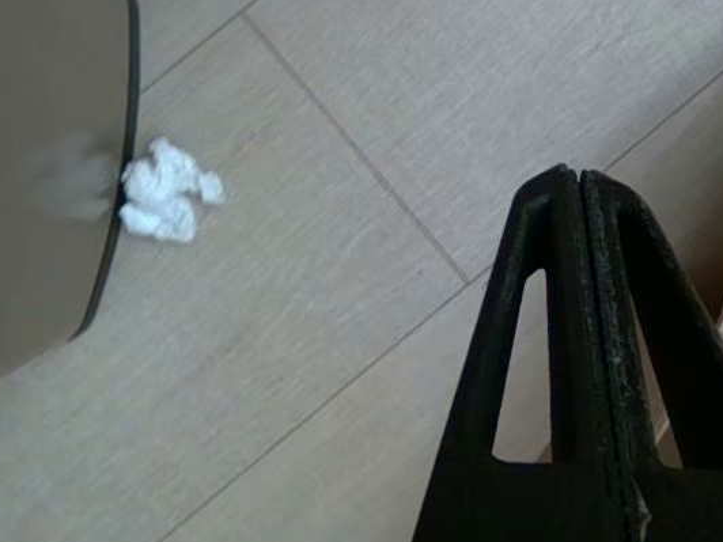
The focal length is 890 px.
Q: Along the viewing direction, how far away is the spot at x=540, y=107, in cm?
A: The depth is 53.3 centimeters.
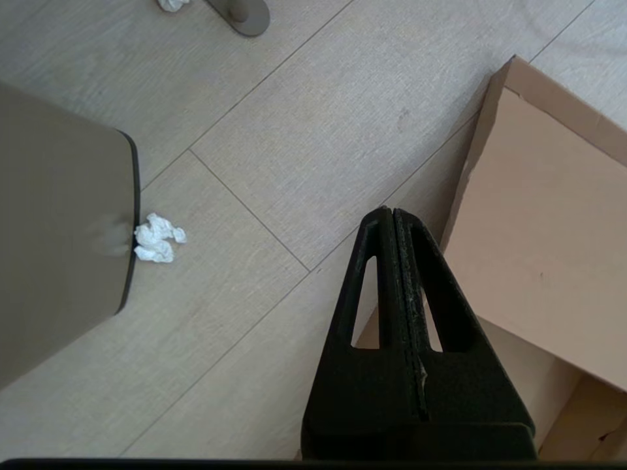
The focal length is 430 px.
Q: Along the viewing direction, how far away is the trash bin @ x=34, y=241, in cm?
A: The depth is 31.3 centimeters.
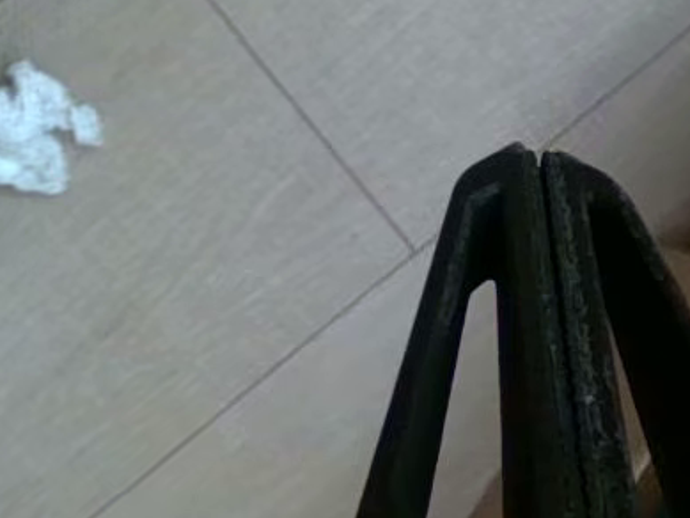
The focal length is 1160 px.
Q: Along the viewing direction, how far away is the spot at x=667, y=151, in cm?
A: The depth is 55.9 centimeters.
